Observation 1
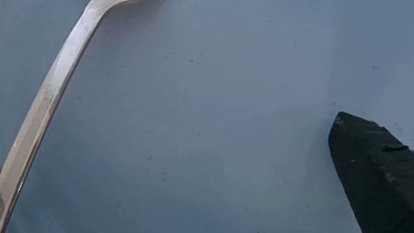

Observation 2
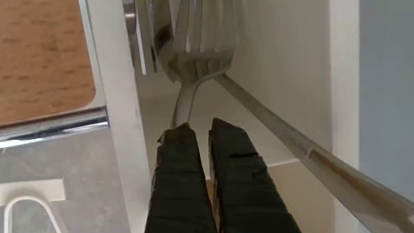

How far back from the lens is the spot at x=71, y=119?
Estimated at 14.4 cm.
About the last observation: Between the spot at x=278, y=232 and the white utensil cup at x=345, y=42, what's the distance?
Around 7.8 cm.
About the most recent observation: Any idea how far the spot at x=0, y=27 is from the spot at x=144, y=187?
6.5 cm
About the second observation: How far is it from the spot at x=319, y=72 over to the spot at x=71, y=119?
It comes to 8.0 cm.
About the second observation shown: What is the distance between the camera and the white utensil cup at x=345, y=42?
Its depth is about 14.7 cm.
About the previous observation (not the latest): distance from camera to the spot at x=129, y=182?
Looks like 12.9 cm.
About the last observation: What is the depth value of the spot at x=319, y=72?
Its depth is about 15.2 cm.
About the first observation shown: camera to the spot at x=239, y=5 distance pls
I'd estimate 13.4 cm.
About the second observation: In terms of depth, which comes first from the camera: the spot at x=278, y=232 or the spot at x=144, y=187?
The spot at x=278, y=232 is closer.
